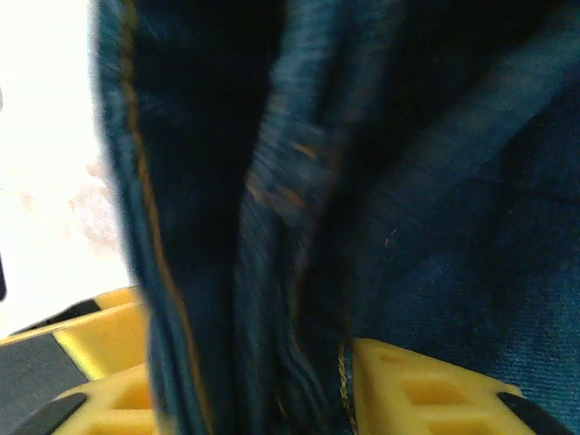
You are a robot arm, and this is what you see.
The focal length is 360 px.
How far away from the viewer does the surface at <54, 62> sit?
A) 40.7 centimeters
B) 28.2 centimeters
B
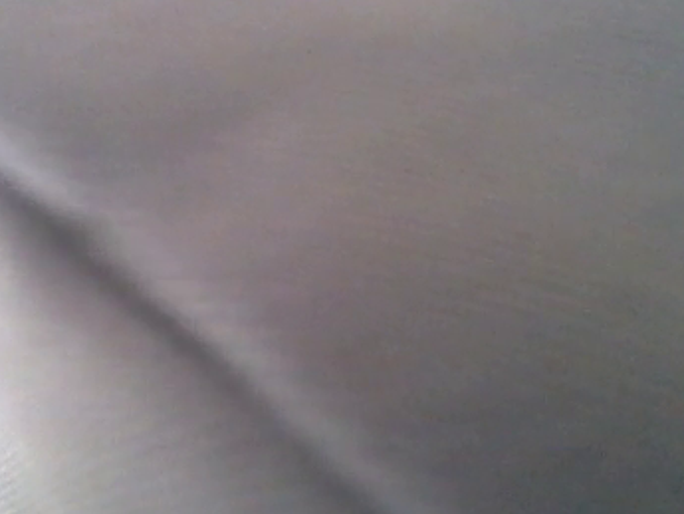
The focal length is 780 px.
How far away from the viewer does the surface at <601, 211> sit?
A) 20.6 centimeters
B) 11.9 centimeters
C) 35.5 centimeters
B
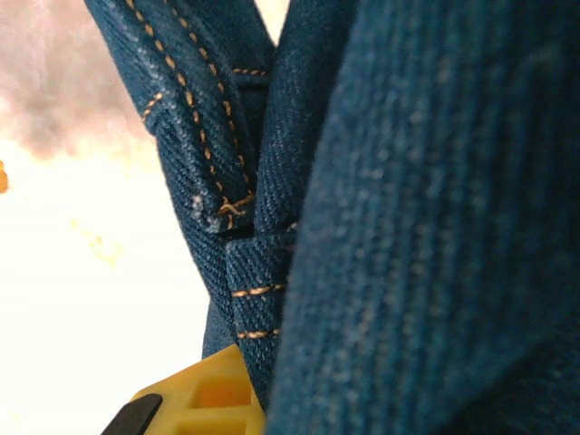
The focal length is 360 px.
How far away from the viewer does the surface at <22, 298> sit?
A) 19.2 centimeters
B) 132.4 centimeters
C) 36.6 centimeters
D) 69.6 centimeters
C
